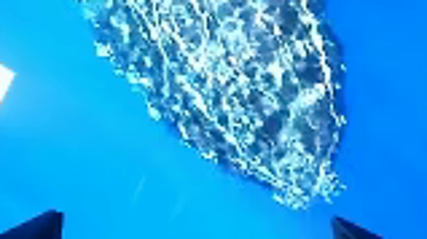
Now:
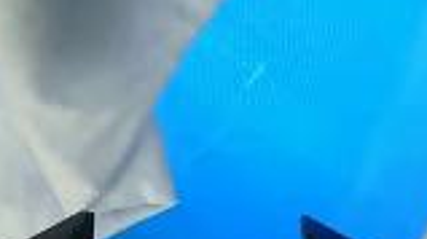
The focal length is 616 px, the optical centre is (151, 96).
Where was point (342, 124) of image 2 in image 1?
out of view
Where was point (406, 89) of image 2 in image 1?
out of view
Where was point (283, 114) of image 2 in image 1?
out of view
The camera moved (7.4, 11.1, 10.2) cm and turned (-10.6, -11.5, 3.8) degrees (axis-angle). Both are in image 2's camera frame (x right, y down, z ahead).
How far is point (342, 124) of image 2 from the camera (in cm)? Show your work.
Match in image 1: out of view, so can't triangulate
Depth ≈ 29.1 cm
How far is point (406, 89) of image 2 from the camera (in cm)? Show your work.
Match in image 1: out of view, so can't triangulate
Depth ≈ 28.0 cm
